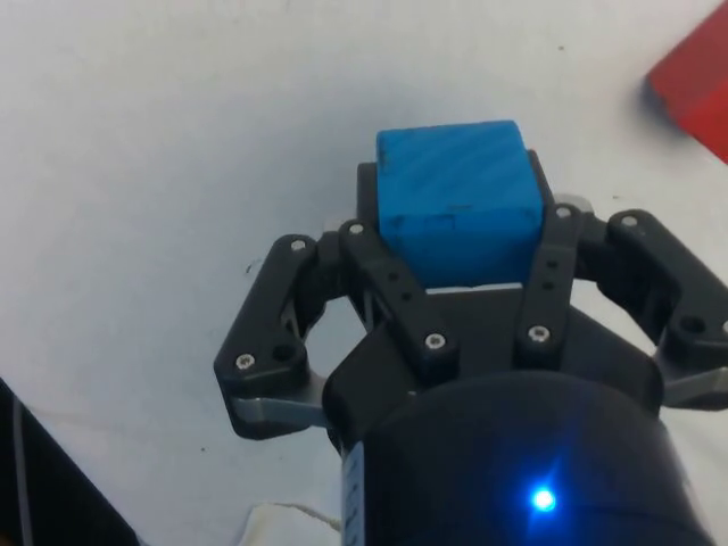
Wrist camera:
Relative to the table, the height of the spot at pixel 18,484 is 1.9 in.
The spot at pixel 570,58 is 0.0 in above the table.
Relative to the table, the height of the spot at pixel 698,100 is 1.9 in.
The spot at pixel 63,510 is 1.4 in above the table.
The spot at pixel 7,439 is 1.0 in above the table.
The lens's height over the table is 13.3 in.
